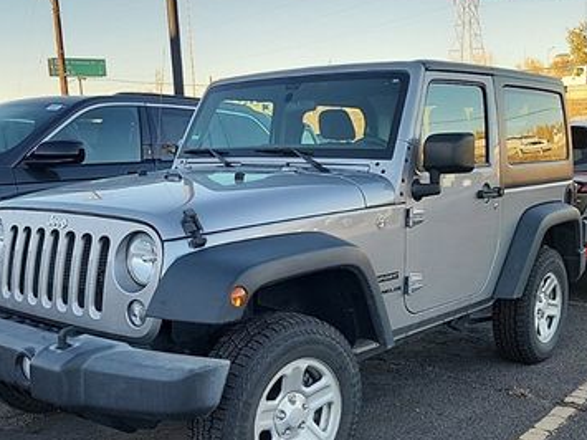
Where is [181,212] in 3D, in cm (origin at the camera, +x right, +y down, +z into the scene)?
(-44, -3, 275)

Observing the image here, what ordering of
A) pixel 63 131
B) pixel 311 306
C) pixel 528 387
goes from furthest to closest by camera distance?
pixel 63 131 → pixel 528 387 → pixel 311 306

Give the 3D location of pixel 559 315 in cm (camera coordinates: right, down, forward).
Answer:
(191, 68, 504)

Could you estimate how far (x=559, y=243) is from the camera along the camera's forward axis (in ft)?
17.4

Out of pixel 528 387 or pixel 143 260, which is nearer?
pixel 143 260

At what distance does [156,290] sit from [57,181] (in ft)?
10.1

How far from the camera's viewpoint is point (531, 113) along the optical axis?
4896 millimetres

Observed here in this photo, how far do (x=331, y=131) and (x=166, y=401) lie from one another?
196cm

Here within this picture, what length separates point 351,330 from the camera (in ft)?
11.2

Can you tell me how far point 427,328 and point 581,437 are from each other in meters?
0.96

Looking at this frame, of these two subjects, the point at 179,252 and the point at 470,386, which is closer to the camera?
the point at 179,252

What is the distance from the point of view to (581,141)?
682 cm

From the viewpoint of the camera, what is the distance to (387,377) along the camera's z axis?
4583 millimetres

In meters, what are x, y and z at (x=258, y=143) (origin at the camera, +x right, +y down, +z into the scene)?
(-0.20, -0.43, 4.06)

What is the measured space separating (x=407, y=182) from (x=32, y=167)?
116 inches

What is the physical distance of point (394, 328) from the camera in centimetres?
361

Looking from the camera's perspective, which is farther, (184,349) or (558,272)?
(558,272)

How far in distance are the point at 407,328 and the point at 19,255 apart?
1.95m

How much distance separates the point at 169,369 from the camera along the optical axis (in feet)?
7.75

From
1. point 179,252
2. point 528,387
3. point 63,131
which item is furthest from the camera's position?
point 63,131

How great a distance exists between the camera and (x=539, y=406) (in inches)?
160

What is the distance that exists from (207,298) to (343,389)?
2.94 feet

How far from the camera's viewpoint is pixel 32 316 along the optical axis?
302cm
